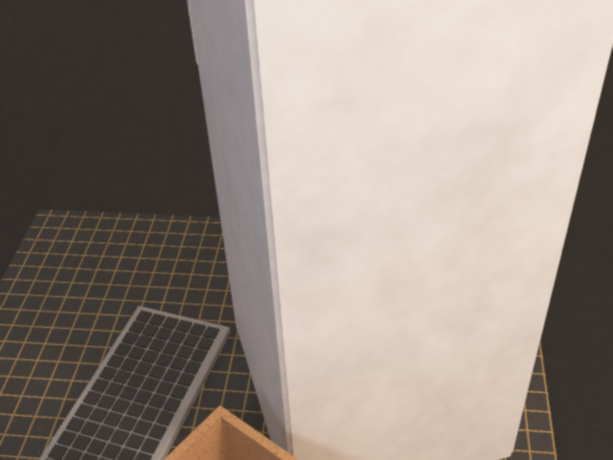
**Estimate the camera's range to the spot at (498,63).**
52.6 cm or so.

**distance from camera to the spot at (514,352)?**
Maybe 75.2 cm.

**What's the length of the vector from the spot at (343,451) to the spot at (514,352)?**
They're about 19.1 cm apart.

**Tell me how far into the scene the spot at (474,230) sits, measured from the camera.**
I'd say 62.5 cm.

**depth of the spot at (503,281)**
I'd say 67.7 cm.

